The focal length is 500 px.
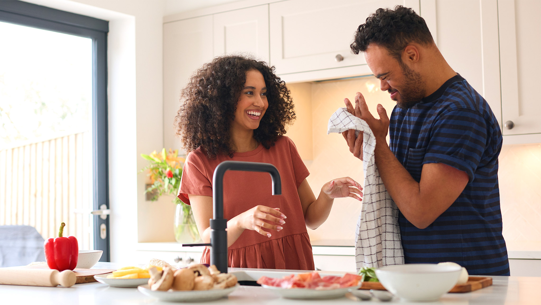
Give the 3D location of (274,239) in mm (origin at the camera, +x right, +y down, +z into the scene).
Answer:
(13, 283, 1611)

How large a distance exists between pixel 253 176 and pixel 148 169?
1549mm

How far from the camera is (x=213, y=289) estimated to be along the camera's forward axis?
2.96 ft

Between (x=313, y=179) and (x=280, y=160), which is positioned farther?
(x=313, y=179)

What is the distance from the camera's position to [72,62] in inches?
118

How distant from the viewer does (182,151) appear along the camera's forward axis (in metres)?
3.09

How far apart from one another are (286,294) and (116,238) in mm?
2395

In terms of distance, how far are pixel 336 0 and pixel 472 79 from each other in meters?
0.82

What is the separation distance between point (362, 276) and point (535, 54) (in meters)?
1.74

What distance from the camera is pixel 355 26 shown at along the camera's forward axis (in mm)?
2592

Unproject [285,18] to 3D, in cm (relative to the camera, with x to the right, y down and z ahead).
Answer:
(8, -75, 279)

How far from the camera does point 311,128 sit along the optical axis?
3150 millimetres

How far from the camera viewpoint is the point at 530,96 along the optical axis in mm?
2254

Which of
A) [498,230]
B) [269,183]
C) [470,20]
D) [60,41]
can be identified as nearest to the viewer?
[498,230]

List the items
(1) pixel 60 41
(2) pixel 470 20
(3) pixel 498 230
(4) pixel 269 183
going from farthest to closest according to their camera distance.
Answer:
(1) pixel 60 41 → (2) pixel 470 20 → (4) pixel 269 183 → (3) pixel 498 230

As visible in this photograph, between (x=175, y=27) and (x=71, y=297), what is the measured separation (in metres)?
2.44

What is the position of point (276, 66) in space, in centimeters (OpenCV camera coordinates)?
(3, -48, 280)

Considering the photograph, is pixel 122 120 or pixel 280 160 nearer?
pixel 280 160

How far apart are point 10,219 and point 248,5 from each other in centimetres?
177

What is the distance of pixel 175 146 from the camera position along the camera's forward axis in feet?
10.3

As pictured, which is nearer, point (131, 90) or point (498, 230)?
point (498, 230)

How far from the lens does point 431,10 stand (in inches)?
95.5

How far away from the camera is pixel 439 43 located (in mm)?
2426
